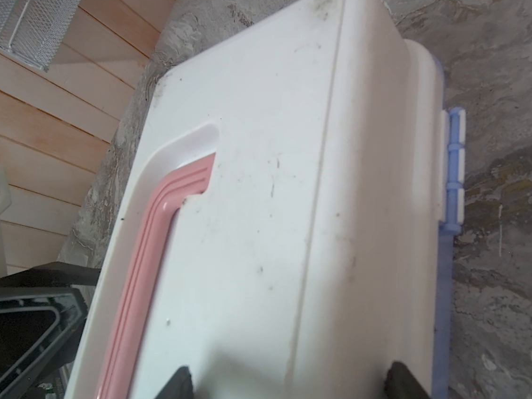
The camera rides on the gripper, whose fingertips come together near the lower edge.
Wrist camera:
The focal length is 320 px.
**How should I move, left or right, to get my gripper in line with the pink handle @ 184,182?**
Left!

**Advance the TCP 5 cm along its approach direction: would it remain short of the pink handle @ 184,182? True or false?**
True

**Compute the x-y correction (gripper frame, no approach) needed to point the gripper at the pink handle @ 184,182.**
Left 4.2 cm, then up 3.3 cm

